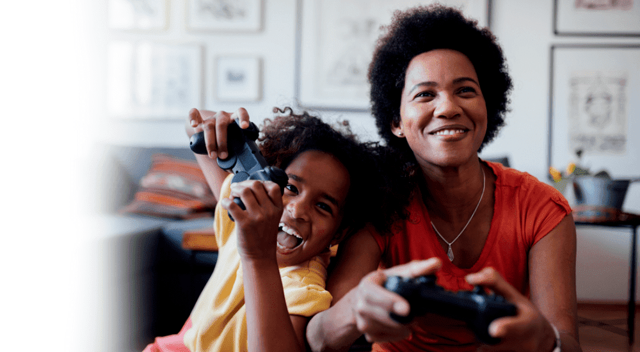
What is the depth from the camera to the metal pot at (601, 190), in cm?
197.9
